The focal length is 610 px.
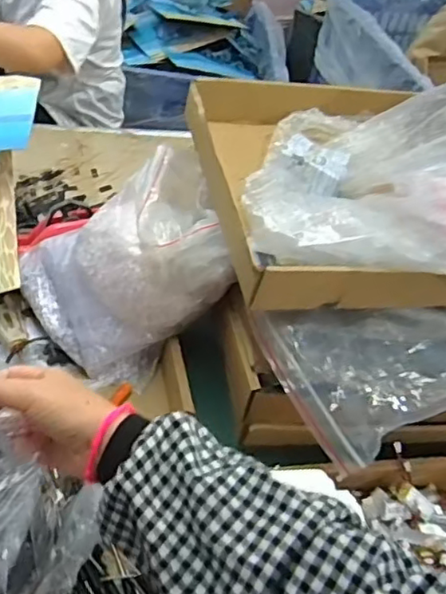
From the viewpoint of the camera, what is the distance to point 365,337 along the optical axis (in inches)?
25.78

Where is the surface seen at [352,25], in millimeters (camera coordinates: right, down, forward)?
(314, -675, 1544)

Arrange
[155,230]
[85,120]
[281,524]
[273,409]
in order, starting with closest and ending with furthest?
[281,524], [155,230], [273,409], [85,120]

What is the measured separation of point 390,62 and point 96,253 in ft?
3.288

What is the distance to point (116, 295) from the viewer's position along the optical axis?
2.246ft

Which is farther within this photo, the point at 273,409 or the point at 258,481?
the point at 273,409

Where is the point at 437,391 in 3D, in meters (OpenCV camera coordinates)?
(0.203, 0.090, 0.631)

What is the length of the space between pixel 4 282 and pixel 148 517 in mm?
436

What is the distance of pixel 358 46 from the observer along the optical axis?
1.519 metres

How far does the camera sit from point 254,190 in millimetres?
648

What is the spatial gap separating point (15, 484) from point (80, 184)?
76.3cm

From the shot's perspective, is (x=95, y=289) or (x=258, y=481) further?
(x=95, y=289)

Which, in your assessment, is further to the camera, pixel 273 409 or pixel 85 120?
pixel 85 120

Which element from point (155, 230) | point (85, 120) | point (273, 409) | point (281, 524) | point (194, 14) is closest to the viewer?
point (281, 524)

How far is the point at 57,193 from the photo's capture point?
1.066 m

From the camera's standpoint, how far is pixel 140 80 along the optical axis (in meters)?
2.040

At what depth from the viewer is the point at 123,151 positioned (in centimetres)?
121.9

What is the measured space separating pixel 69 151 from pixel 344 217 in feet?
2.318

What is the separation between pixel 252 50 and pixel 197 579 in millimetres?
2424

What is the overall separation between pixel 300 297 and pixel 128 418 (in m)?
0.458

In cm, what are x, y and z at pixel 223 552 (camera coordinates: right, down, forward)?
(-0.1, 14.0, 34.7)

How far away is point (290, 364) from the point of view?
61.8 cm

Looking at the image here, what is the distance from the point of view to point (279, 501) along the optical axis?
361 mm
